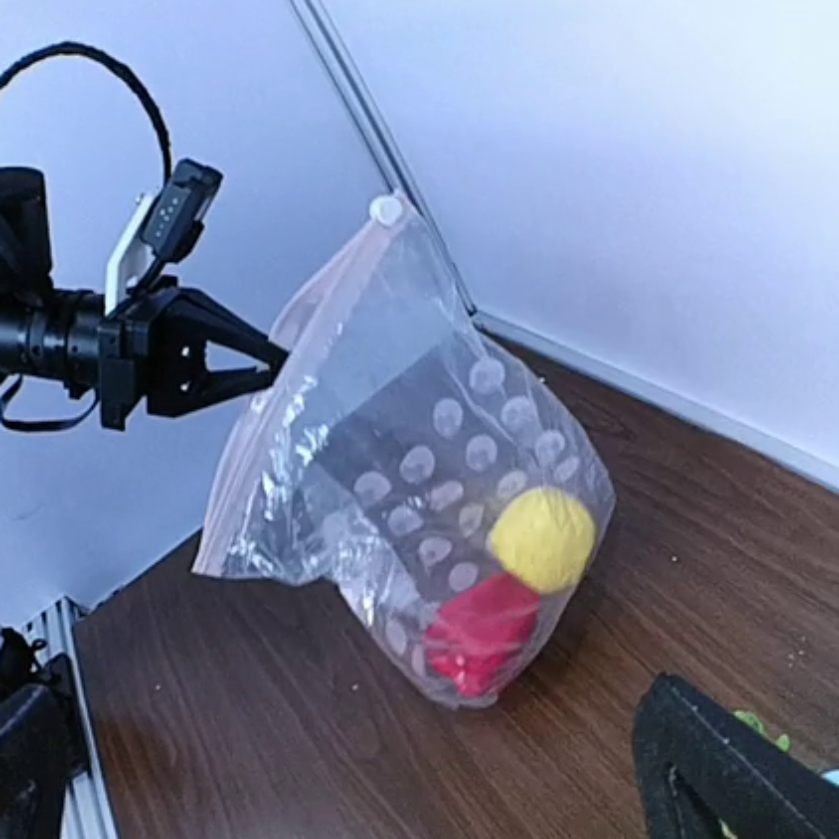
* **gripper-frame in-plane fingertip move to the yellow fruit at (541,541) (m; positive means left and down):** -0.13, 0.18
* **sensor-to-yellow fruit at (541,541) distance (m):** 0.42
